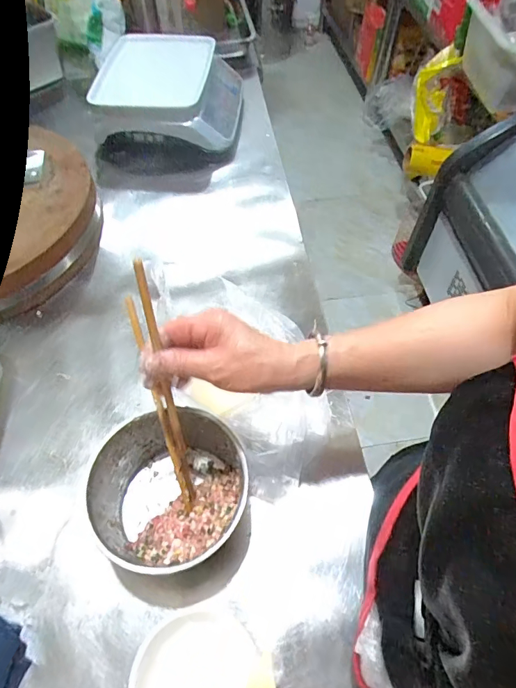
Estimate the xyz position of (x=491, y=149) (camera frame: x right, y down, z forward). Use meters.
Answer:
(0.653, -0.544, 1.185)

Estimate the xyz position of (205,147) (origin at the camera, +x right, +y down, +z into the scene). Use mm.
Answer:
(-98, -368, 792)

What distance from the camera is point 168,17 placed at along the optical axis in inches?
35.78

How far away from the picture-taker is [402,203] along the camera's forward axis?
7.129 feet

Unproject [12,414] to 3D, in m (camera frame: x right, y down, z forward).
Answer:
(-0.313, 0.090, 0.540)

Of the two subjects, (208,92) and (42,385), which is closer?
(42,385)

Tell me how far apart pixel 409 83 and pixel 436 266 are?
1.306m

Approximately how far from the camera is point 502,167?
124.8 cm

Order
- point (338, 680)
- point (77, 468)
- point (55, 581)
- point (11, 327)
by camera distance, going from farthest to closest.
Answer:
1. point (11, 327)
2. point (77, 468)
3. point (55, 581)
4. point (338, 680)

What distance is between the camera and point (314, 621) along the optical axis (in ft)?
1.434

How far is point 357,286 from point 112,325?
126.2 centimetres

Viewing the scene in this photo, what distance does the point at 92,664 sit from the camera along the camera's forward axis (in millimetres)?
416

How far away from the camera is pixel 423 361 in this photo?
0.351 meters

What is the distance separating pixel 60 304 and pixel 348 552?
513mm

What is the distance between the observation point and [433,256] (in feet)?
4.538

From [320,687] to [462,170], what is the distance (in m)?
1.315

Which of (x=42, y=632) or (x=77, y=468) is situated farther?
(x=77, y=468)

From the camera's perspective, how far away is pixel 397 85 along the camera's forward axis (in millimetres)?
2101

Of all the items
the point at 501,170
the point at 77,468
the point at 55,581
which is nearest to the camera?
the point at 55,581

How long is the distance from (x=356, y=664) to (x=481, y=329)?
0.991 ft

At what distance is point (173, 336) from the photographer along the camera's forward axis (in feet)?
1.142

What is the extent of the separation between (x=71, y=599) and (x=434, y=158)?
1772 mm

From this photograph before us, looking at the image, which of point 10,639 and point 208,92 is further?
point 208,92
